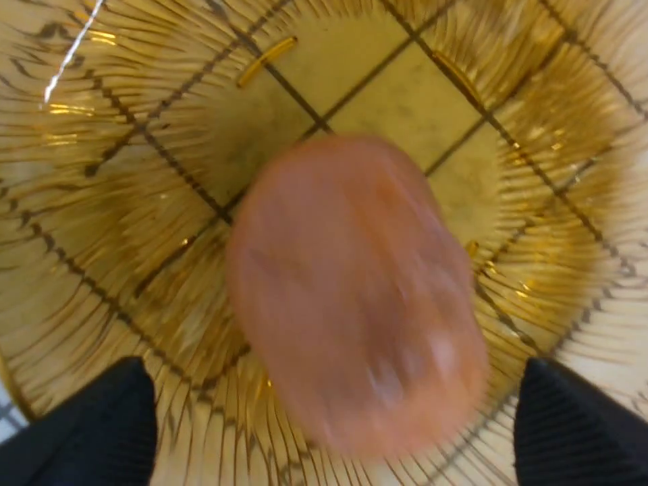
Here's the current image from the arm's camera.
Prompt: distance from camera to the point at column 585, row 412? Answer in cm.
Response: About 9.2 cm.

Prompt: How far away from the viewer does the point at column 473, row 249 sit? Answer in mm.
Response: 221 mm, roughly.

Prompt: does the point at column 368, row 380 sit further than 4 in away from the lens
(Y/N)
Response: Y

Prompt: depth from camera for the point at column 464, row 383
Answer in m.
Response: Roughly 0.172 m.

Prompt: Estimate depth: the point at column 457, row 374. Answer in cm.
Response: I'd say 17.0 cm.

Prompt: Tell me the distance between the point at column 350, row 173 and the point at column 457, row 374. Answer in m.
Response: approx 0.064 m

